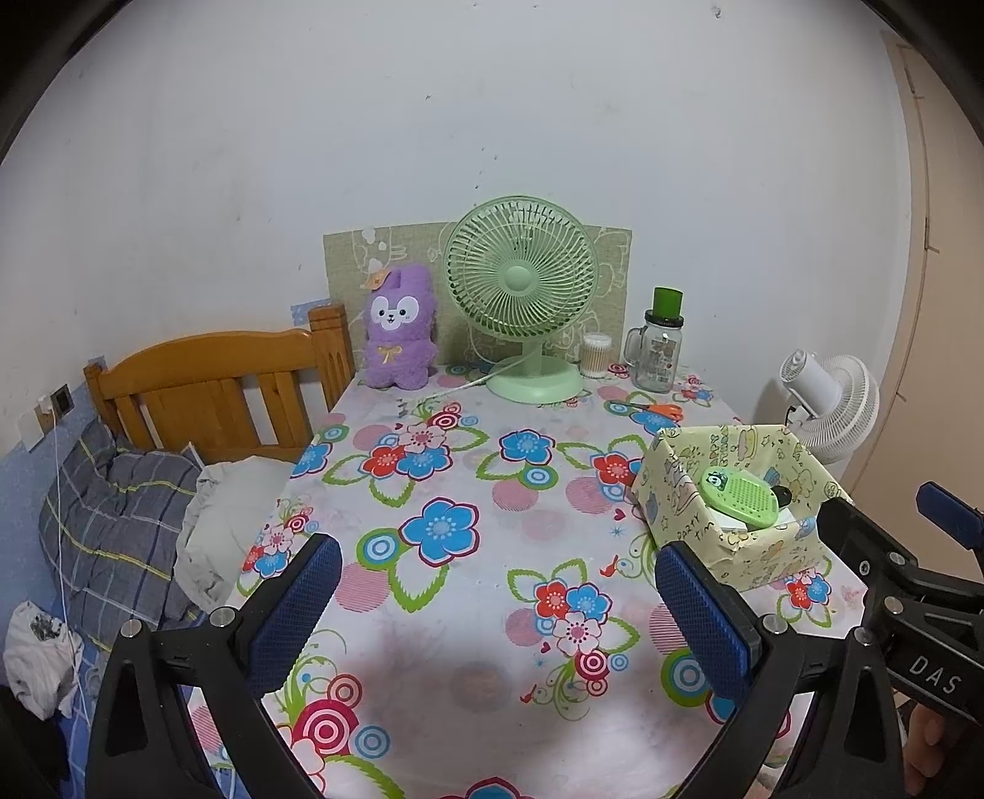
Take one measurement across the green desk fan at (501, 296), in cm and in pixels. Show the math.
Physical size ≈ 19.9 cm
Edges: (448, 288), (586, 309)
Apparent size = √((586 − 448)² + (309 − 288)²) = 140 px
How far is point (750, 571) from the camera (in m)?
0.25
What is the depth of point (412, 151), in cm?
53.1
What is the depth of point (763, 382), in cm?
81.0
